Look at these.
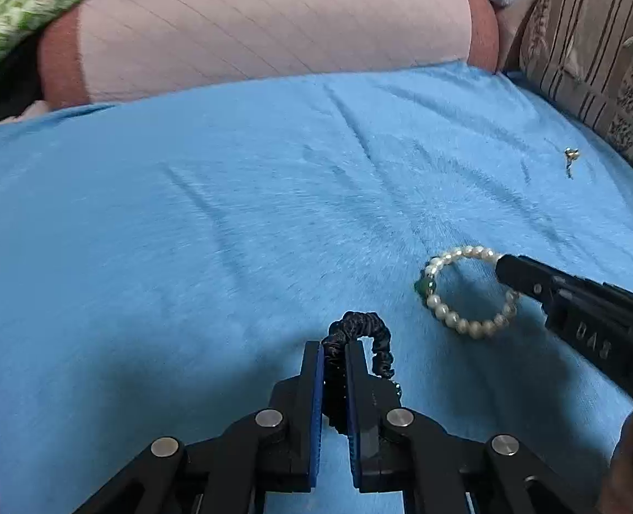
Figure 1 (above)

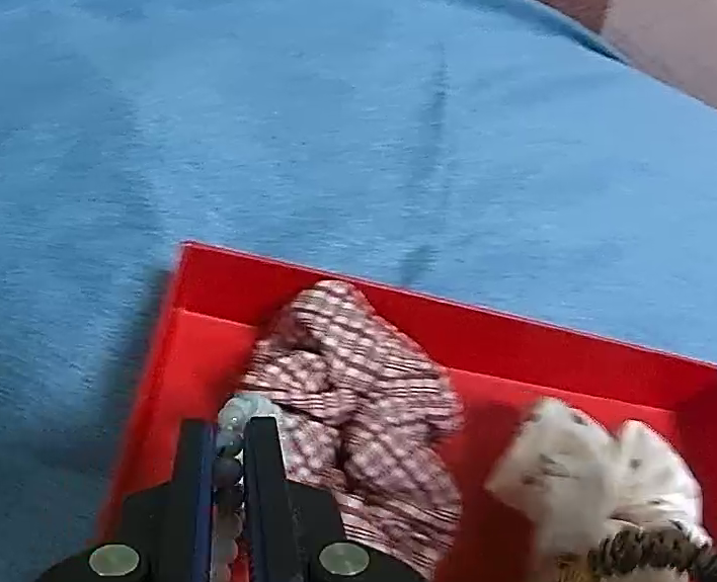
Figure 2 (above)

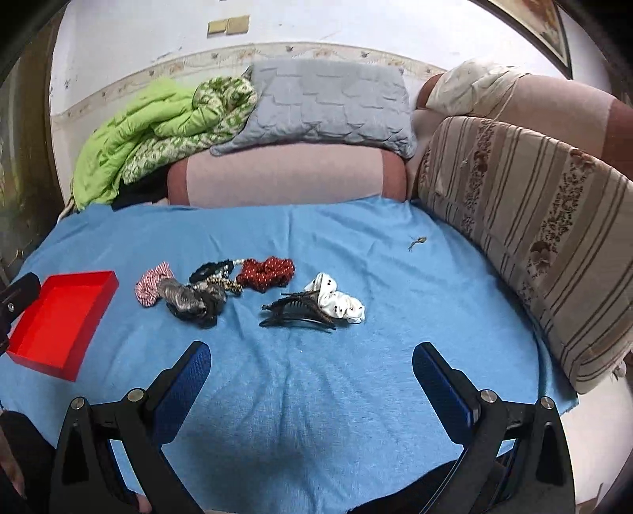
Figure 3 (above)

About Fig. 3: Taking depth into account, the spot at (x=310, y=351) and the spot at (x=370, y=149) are 66.4cm apart.
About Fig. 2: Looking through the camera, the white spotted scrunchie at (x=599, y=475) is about 17.7cm away.
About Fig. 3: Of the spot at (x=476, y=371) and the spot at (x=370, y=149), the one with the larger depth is the spot at (x=370, y=149).
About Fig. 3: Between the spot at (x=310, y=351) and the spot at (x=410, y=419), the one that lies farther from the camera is the spot at (x=310, y=351).
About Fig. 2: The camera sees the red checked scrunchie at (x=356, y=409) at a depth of 17.4cm.
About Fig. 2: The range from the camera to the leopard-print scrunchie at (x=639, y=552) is 13.3cm.
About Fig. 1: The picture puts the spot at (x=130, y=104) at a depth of 36.7cm.
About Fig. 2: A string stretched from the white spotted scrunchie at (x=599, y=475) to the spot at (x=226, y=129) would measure 21.5cm.
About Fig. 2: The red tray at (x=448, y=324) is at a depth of 21.1cm.
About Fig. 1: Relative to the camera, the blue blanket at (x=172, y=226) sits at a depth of 23.7cm.
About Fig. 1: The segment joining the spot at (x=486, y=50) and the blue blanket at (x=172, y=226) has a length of 60.3cm.
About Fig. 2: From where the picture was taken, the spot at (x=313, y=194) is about 26.8cm away.
